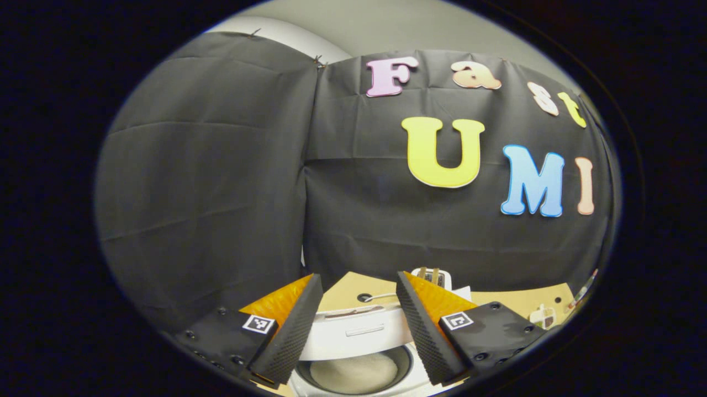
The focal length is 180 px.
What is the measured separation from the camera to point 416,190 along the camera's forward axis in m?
0.707

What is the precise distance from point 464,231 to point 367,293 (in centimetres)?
49.2

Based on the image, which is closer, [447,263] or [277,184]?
[447,263]

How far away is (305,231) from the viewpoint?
0.969 metres

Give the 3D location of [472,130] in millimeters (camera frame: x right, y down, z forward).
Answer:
(499, -334, 561)

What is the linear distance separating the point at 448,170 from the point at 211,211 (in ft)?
3.131

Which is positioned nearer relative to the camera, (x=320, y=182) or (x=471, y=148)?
(x=471, y=148)

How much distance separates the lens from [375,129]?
78.1cm

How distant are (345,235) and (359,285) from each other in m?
0.292

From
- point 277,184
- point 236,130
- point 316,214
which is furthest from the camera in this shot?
point 316,214

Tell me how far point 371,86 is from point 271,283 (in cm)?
129.2

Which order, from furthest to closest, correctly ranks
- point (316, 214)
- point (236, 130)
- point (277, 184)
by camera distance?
point (316, 214) → point (277, 184) → point (236, 130)

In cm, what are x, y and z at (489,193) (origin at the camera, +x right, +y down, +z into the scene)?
(54.6, -3.3, 55.6)

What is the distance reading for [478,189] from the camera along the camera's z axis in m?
0.578

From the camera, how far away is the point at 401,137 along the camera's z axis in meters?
0.724

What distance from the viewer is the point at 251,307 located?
7.9 cm

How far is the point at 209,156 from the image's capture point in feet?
1.608

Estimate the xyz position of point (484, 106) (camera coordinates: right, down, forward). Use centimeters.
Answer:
(59.2, -48.6, 51.9)

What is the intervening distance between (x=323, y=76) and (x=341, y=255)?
1278mm

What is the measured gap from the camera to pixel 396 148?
2.428 ft

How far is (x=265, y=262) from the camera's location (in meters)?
0.705

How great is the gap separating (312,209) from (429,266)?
2.227ft
